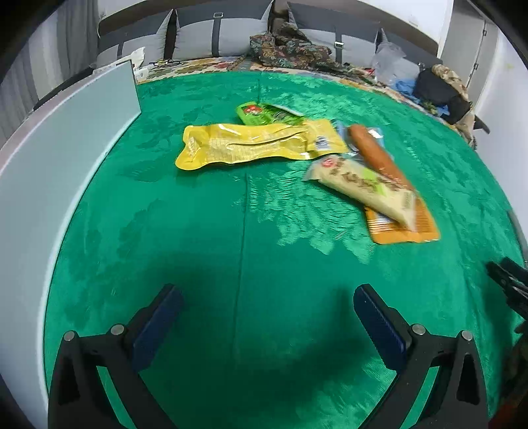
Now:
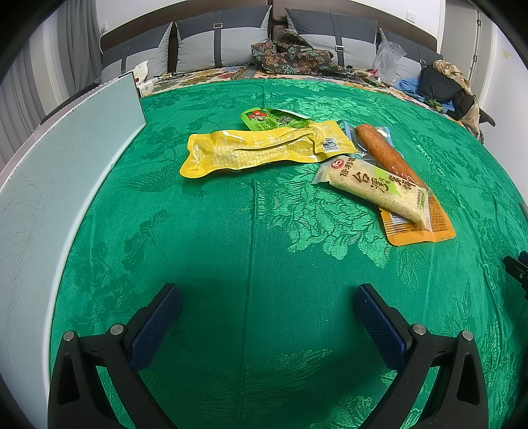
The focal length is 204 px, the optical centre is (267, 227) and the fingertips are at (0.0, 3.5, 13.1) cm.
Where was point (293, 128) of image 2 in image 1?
[287, 125]
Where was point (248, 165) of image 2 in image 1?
[241, 159]
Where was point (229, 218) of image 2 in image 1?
[222, 210]
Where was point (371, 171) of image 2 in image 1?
[359, 171]
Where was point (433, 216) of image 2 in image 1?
[418, 218]
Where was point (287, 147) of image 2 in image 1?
[280, 144]
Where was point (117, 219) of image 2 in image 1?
[111, 208]
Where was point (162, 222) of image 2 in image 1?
[157, 211]
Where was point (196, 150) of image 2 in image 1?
[191, 142]
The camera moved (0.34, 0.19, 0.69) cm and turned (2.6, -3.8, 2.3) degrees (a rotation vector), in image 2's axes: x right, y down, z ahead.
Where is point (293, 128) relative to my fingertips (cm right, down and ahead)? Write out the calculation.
Same point in image 1: (287, 125)
Lens distortion: small
With the camera's turn undone = (287, 125) rotated by (-2.6, 3.8, -2.3) degrees = (296, 135)
Parallax in y = 135 - 128 = 7 px, too small to triangulate
Estimated depth ~ 18.7 cm
Right of the camera ~ 2.6 cm
Down from the camera ~ -9.9 cm
Offset = (right, down, depth) - fingertips = (2.6, -9.9, 18.7) - (0.0, 3.5, 13.1) = (2.6, -13.4, 5.6) cm
Between the fingers? no
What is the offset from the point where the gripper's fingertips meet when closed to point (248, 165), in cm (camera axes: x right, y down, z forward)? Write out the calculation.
Same point in image 1: (241, 159)
Lens distortion: small
With the camera's turn undone = (241, 159) rotated by (-2.6, 3.8, -2.3) degrees = (252, 170)
Parallax in y = 170 - 165 = 5 px, too small to triangulate
Estimated depth ~ 16.2 cm
Right of the camera ~ -1.6 cm
Down from the camera ~ -5.1 cm
Offset = (right, down, depth) - fingertips = (-1.6, -5.1, 16.2) - (0.0, 3.5, 13.1) = (-1.6, -8.6, 3.1) cm
Between the fingers? no
